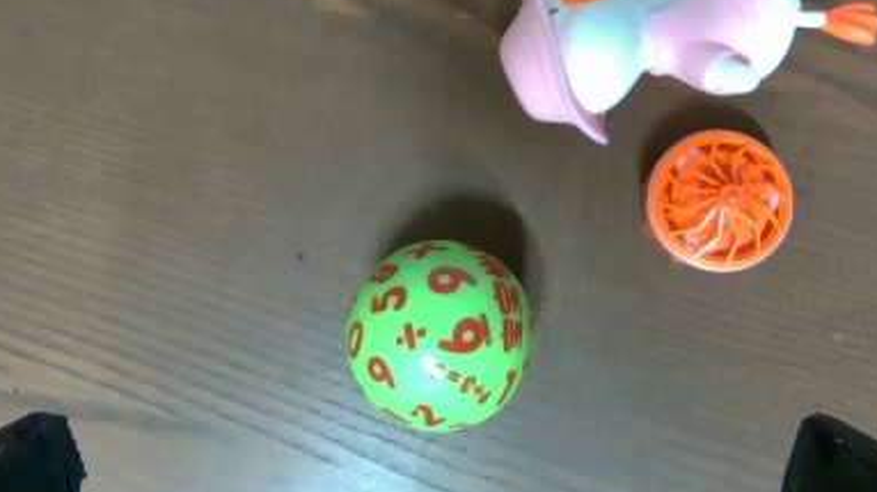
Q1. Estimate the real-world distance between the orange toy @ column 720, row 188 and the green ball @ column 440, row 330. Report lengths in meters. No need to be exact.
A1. 0.12 meters

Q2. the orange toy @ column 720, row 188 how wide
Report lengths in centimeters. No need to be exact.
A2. 5 centimeters

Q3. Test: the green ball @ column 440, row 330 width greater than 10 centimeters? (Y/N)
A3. N

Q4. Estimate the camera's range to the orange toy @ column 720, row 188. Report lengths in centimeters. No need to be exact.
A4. 27 centimeters

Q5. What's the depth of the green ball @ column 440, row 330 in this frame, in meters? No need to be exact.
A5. 0.24 meters

